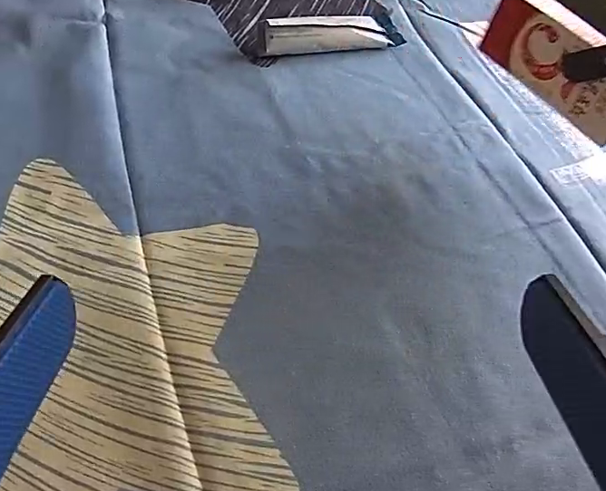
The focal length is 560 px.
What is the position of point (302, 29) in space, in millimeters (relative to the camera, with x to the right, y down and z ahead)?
(0, -159, 391)

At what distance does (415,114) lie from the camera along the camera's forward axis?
385 millimetres

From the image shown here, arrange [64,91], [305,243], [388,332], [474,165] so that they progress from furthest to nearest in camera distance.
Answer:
[474,165] → [64,91] → [305,243] → [388,332]

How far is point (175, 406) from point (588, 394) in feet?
0.60

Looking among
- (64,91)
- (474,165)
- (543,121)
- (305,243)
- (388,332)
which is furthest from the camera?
(543,121)

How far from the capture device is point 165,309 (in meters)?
0.26

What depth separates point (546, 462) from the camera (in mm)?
242

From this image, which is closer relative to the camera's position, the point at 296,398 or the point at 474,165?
the point at 296,398

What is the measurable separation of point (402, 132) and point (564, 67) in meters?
0.12

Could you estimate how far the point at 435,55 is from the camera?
1.439 feet

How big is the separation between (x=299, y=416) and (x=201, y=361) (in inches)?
1.98

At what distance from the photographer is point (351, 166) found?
34.2 cm

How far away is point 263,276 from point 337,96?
0.535 feet

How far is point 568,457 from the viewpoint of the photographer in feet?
0.80

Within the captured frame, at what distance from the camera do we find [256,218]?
0.30 m

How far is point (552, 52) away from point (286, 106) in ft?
0.59

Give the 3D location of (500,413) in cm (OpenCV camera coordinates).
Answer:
(9.6, 8.6, 25.6)

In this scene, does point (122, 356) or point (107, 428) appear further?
point (122, 356)

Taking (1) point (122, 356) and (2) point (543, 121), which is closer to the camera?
(1) point (122, 356)

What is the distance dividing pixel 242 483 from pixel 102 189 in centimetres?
17.4

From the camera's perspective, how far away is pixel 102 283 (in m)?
0.26

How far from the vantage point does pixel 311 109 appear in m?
0.37

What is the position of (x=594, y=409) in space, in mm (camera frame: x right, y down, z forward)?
(50, 31, 86)
